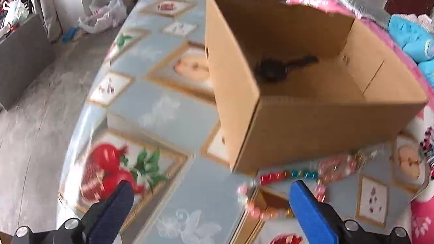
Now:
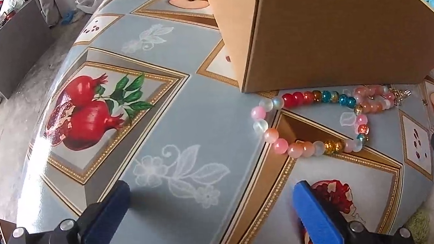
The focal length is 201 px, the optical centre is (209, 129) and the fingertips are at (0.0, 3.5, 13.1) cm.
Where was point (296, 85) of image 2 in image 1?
[273, 164]
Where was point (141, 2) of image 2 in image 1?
[150, 65]
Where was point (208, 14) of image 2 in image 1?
[209, 88]
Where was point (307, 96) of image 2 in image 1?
[279, 176]
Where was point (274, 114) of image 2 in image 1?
[252, 190]
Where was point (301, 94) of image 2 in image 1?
[274, 174]
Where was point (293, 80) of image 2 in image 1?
[271, 161]
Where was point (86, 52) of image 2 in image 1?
[106, 117]
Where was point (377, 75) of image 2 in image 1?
[347, 143]
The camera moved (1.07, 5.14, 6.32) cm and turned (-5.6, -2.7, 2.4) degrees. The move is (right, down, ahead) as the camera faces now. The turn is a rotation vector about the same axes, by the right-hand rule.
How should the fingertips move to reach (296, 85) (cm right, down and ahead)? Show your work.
In image 1: (273, 164)
Lens distortion: too large to triangulate
Estimated depth ≈ 14.6 cm
Right of the camera ≈ 6.9 cm
Down from the camera ≈ -3.5 cm
From the fingertips = (right, down, depth) - fingertips = (6.9, -3.5, 14.6) - (0.0, 3.5, 13.1) = (6.9, -7.0, 1.5) cm
Between the fingers? no
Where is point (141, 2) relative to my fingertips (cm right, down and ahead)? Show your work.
In image 1: (150, 65)
Lens distortion: too large to triangulate
Estimated depth ≈ 23.4 cm
Right of the camera ≈ -9.7 cm
Down from the camera ≈ -18.2 cm
From the fingertips = (right, down, depth) - fingertips = (-9.7, -18.2, 23.4) - (0.0, 3.5, 13.1) = (-9.7, -21.7, 10.3) cm
Between the fingers? no
